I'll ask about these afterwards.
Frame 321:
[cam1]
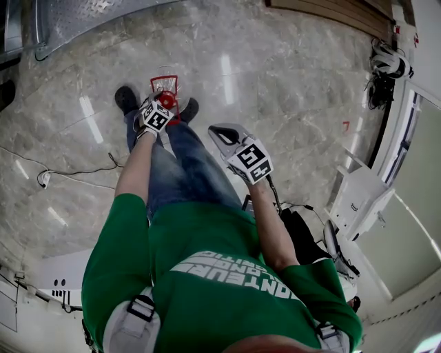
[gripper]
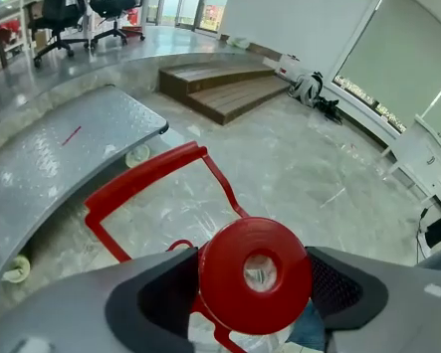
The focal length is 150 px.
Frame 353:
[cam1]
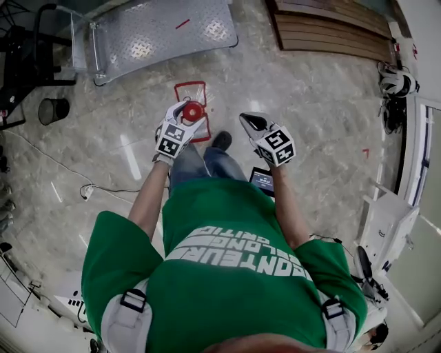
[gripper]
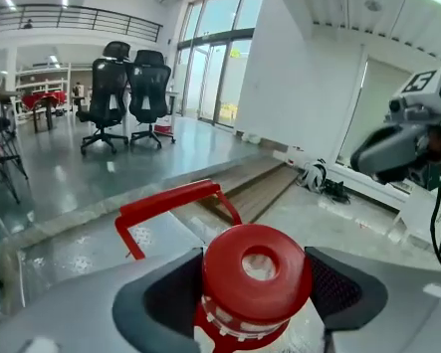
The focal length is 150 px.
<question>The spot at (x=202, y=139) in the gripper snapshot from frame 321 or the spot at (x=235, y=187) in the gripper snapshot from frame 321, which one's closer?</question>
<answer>the spot at (x=235, y=187) in the gripper snapshot from frame 321</answer>
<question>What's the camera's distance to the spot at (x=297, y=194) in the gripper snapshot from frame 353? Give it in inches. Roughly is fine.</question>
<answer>roughly 74 inches</answer>
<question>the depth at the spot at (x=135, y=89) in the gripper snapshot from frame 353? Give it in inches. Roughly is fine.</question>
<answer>roughly 61 inches</answer>
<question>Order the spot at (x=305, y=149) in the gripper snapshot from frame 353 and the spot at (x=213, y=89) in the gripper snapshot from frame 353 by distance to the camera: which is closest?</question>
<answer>the spot at (x=305, y=149) in the gripper snapshot from frame 353</answer>
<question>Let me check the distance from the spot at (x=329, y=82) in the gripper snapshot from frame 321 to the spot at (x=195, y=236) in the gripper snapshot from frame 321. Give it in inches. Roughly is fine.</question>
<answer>roughly 109 inches</answer>
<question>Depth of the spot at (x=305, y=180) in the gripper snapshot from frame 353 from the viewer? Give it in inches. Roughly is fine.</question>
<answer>roughly 80 inches</answer>
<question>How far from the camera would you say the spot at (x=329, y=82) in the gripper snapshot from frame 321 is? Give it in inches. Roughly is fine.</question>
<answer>roughly 70 inches</answer>
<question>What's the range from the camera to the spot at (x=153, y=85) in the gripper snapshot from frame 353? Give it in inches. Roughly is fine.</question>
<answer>roughly 61 inches</answer>
